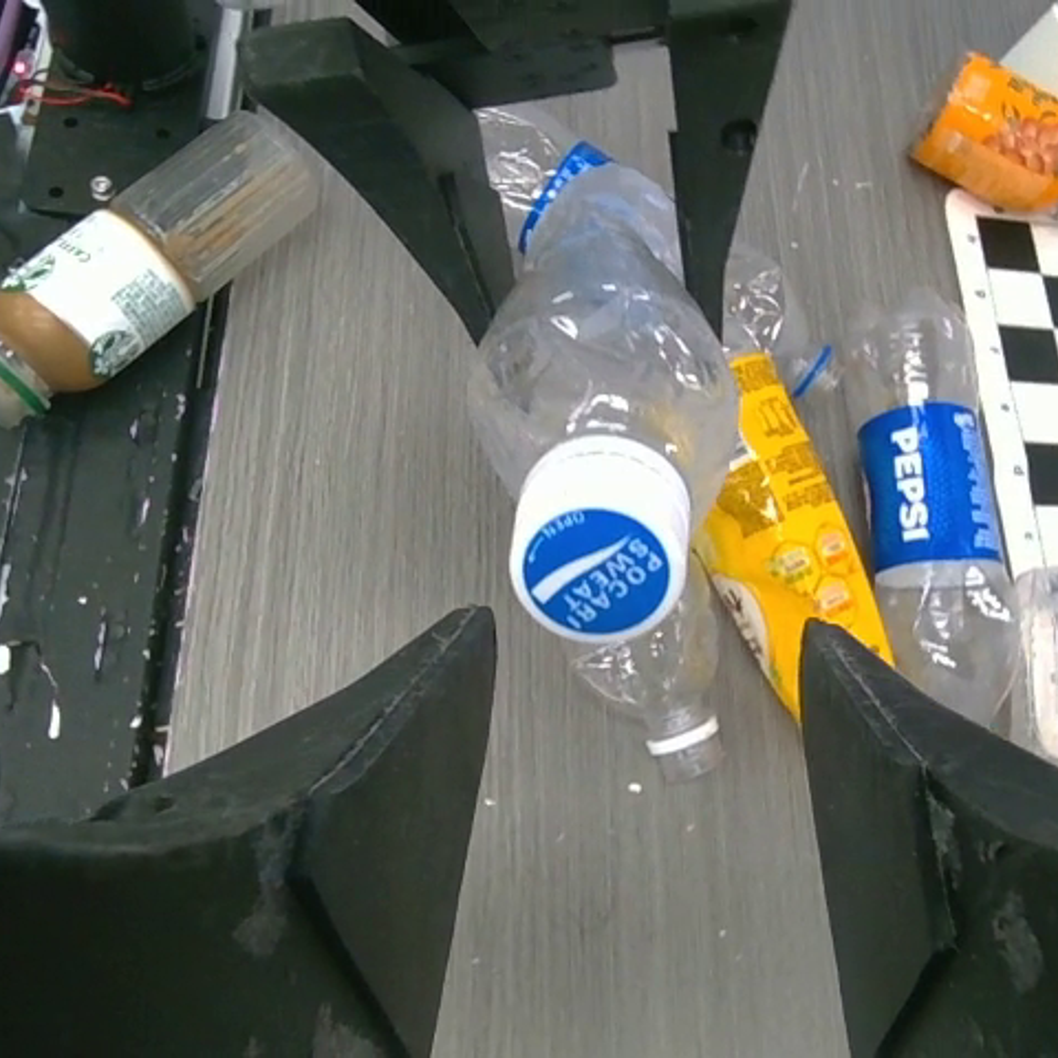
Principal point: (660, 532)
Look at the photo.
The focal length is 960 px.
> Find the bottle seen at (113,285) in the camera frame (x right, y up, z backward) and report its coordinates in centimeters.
(-22.1, 10.0, -38.3)
